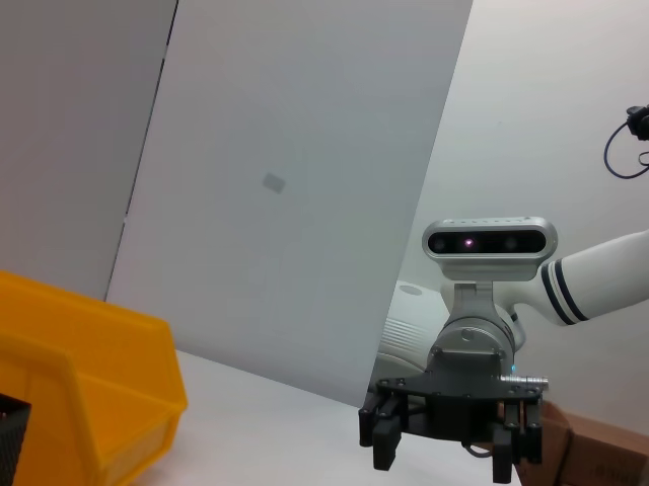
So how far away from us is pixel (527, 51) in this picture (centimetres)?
Approximately 254.5 centimetres.
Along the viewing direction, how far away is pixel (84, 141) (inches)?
Approximately 29.3 inches.
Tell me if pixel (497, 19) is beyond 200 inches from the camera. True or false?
False.
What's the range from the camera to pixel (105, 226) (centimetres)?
Approximately 84.0 centimetres.
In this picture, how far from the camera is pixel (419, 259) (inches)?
Approximately 104.2 inches.
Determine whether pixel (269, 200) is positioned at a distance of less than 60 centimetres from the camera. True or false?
False.
